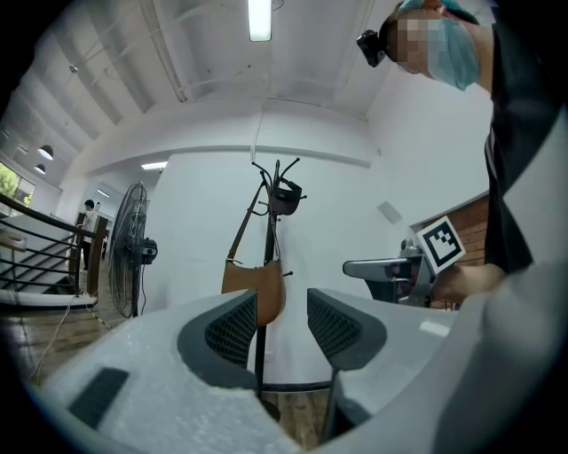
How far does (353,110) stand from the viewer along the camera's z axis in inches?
58.54

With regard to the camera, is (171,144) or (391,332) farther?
(171,144)

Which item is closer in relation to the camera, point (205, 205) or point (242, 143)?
point (205, 205)

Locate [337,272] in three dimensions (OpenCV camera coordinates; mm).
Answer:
(406, 363, 959)

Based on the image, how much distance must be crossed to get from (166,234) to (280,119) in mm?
1736

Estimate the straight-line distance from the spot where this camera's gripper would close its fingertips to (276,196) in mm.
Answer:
589

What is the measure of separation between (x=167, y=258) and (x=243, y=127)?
1547 mm

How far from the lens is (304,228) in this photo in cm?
105.0

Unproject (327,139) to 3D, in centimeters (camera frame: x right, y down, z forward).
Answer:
(48.2, -96.5, 131.2)

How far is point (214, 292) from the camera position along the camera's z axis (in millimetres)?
866

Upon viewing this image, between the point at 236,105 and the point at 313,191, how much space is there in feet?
5.424

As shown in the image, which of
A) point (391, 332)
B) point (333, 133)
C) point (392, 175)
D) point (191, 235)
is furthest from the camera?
point (333, 133)

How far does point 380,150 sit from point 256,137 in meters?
1.454

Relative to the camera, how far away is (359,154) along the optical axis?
4.239 ft

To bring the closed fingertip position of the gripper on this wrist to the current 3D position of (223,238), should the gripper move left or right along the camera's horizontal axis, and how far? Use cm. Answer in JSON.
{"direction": "left", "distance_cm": 48.8}

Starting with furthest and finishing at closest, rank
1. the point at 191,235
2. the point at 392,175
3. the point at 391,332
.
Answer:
the point at 392,175 → the point at 191,235 → the point at 391,332

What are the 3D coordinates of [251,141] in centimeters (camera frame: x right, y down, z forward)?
(-34.0, -86.7, 122.4)

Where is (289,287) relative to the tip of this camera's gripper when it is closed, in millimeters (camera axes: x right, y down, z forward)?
(28, 394, 800)

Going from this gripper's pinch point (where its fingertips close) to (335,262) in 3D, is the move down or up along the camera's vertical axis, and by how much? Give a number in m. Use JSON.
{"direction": "down", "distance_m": 0.230}

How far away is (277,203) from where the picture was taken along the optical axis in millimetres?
665

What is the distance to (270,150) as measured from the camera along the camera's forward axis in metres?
1.251

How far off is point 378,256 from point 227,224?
129.5 centimetres

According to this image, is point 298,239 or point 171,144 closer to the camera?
point 298,239

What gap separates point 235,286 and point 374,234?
3.804ft

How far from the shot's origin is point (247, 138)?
4.049 feet

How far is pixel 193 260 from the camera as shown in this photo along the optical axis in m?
0.922

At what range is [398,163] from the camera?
3.493ft
